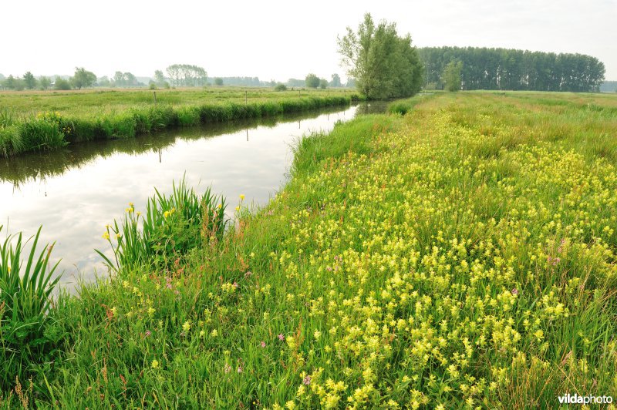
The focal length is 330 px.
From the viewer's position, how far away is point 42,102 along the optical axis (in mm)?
32844

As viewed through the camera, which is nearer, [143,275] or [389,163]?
[143,275]

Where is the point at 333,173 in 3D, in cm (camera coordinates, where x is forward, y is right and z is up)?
(888, 67, 86)

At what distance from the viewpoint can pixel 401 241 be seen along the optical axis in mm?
4215

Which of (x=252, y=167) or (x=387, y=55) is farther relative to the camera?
(x=387, y=55)

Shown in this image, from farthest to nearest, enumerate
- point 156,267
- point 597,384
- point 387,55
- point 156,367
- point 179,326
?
point 387,55
point 156,267
point 179,326
point 156,367
point 597,384

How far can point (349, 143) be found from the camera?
12180 millimetres

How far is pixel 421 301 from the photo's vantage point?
11.1 ft

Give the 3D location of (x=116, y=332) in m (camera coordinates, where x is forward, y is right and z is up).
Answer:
(3.16, -1.84, -1.22)

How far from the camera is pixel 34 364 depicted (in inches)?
113

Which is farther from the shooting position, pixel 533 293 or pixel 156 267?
pixel 156 267

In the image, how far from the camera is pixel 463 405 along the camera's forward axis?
2404mm

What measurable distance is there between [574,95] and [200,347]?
9432 centimetres

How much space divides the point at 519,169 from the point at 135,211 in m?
9.11

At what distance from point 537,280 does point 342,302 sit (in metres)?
1.99

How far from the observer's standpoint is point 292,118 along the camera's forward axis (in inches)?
1228

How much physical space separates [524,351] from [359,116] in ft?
71.0

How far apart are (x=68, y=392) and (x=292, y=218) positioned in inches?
158

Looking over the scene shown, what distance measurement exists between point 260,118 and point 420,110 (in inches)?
555

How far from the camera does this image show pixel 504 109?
24234mm

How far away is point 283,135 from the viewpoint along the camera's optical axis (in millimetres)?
20547

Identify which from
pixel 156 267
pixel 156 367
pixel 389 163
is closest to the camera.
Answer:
pixel 156 367

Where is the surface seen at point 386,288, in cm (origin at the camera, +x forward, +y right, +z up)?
(364, 86, -92)
